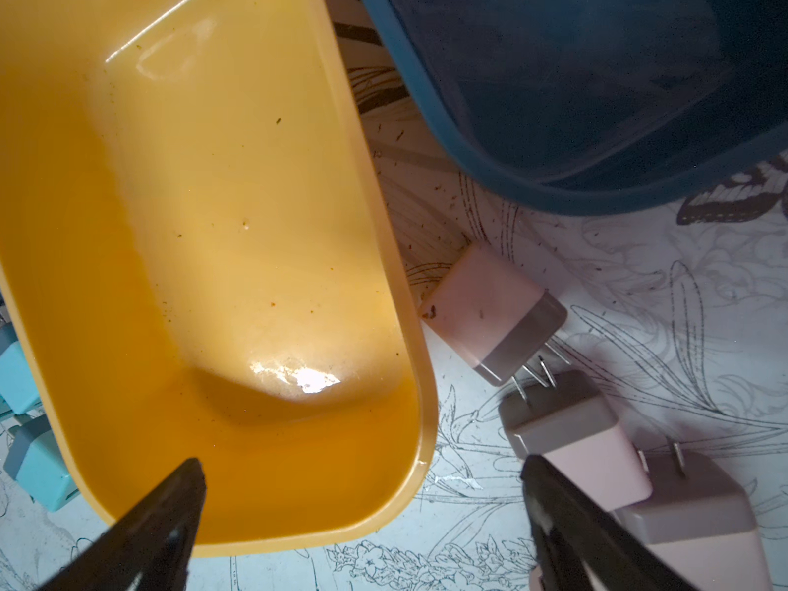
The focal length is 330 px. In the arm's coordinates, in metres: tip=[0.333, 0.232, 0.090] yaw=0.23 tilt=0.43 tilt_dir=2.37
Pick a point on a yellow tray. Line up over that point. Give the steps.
Yellow tray: at (154, 127)
Where the gripper would land: (403, 379)
Gap right in the picture ≈ -0.141 m
Gap up in the picture ≈ 0.125 m
Picture right, in the arm's axes = (cos(yaw), sin(yaw)) = (cos(0.23), sin(0.23)) = (0.974, 0.228)
Picture up, in the arm's axes = (-sin(yaw), cos(yaw)) = (-0.228, 0.974)
Move = gap right × picture right + gap up × picture up = -0.141 × (0.974, 0.228) + 0.125 × (-0.228, 0.974) = (-0.166, 0.090) m
New position = tip + move = (0.333, 0.232) + (-0.166, 0.090) = (0.167, 0.322) m
Length of the move = √((-0.166)² + 0.090²) = 0.189 m
Already lined up (within 0.02 m)? 0.189 ≥ 0.02, so no
